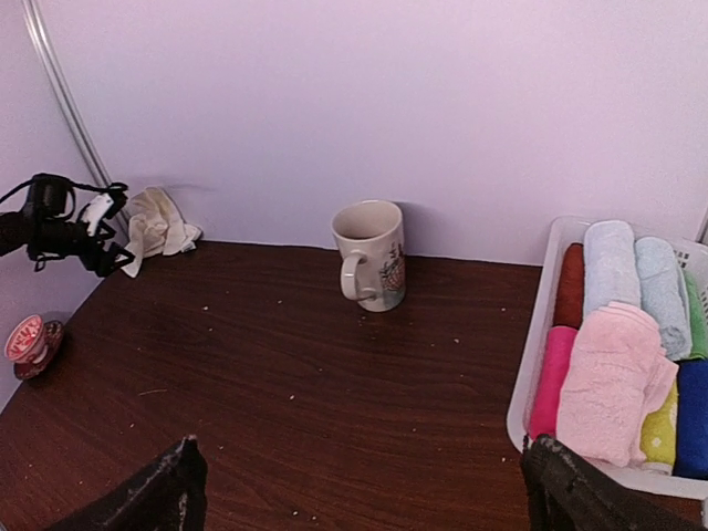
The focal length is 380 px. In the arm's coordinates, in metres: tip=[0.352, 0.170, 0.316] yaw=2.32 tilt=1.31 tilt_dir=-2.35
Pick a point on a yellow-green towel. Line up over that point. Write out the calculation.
Yellow-green towel: at (659, 425)
Where the gripper would land: below the picture
Offset right in the picture ≈ 0.254 m
Offset up in the picture ≈ 0.067 m
Picture right, in the arm's axes = (cos(yaw), sin(yaw)) = (cos(2.32), sin(2.32)) = (-0.681, 0.732)
Picture up, in the arm's axes = (-sin(yaw), cos(yaw)) = (-0.732, -0.681)
Move = offset right × picture right + offset up × picture up = 0.254 × (-0.681, 0.732) + 0.067 × (-0.732, -0.681) = (-0.222, 0.140) m
New position = tip + move = (0.352, 0.170) + (-0.222, 0.140) = (0.130, 0.310) m
Distance to move = √((-0.222)² + 0.140²) = 0.262 m
Lined up before the move (within 0.02 m)? 0.262 ≥ 0.02, so no
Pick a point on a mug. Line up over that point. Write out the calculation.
Mug: at (377, 253)
Where the gripper would land: below the picture
Offset right in the picture ≈ -0.009 m
Offset up in the picture ≈ 0.328 m
Picture right, in the arm's axes = (cos(yaw), sin(yaw)) = (cos(2.32), sin(2.32)) = (-0.681, 0.732)
Picture up, in the arm's axes = (-sin(yaw), cos(yaw)) = (-0.732, -0.681)
Move = offset right × picture right + offset up × picture up = -0.009 × (-0.681, 0.732) + 0.328 × (-0.732, -0.681) = (-0.234, -0.230) m
New position = tip + move = (0.352, 0.170) + (-0.234, -0.230) = (0.118, -0.060) m
Distance to move = √((-0.234)² + (-0.230)²) = 0.328 m
Lined up before the move (within 0.02 m)? 0.328 ≥ 0.02, so no
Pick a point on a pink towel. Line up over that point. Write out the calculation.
Pink towel: at (621, 376)
Where the gripper would land: below the picture
Offset right in the picture ≈ 0.201 m
Offset up in the picture ≈ 0.106 m
Picture right, in the arm's axes = (cos(yaw), sin(yaw)) = (cos(2.32), sin(2.32)) = (-0.681, 0.732)
Picture up, in the arm's axes = (-sin(yaw), cos(yaw)) = (-0.732, -0.681)
Move = offset right × picture right + offset up × picture up = 0.201 × (-0.681, 0.732) + 0.106 × (-0.732, -0.681) = (-0.214, 0.075) m
New position = tip + move = (0.352, 0.170) + (-0.214, 0.075) = (0.138, 0.245) m
Distance to move = √((-0.214)² + 0.075²) = 0.227 m
Lined up before the move (within 0.02 m)? 0.227 ≥ 0.02, so no
